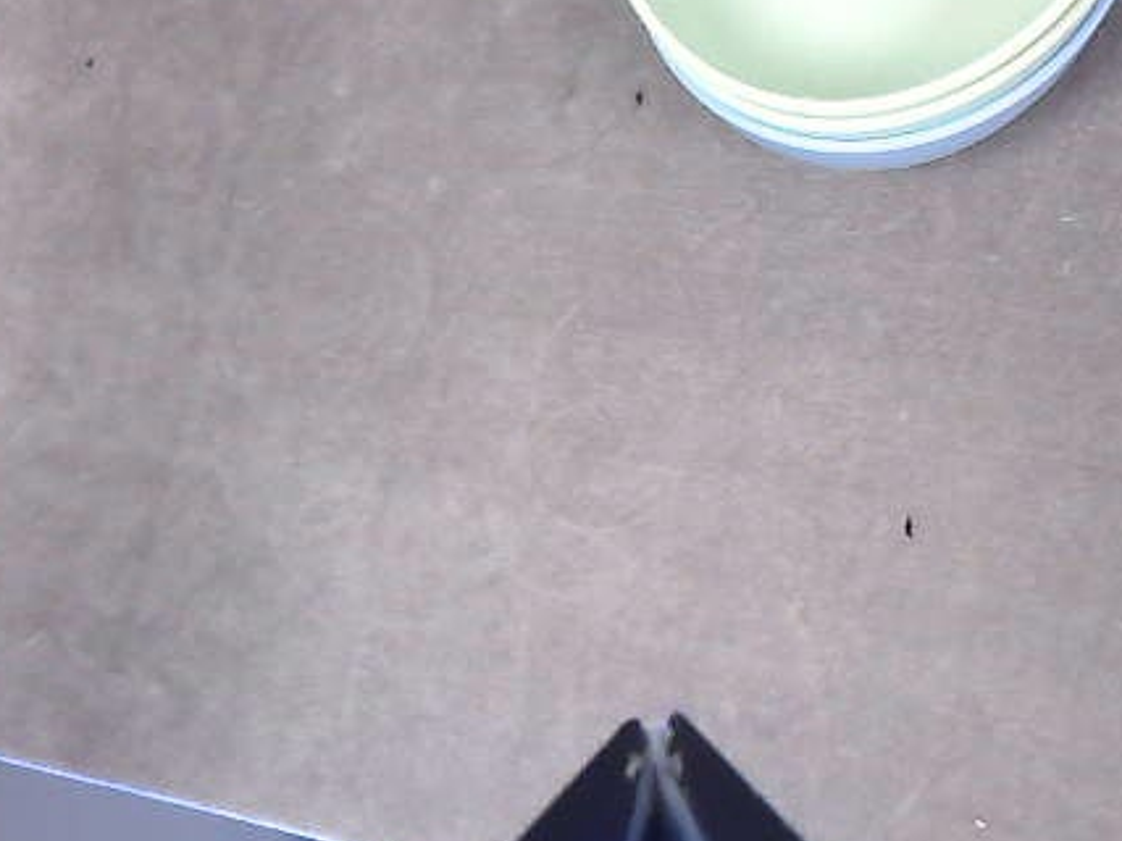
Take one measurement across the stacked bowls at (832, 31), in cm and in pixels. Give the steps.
Physical size ≈ 11.3 cm
Opposite edges: (647, 31), (1094, 31)
Apparent size = 1094 − 647 = 447 px
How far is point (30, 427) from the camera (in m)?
0.432
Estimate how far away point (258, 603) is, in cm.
40.1
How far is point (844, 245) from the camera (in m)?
0.366
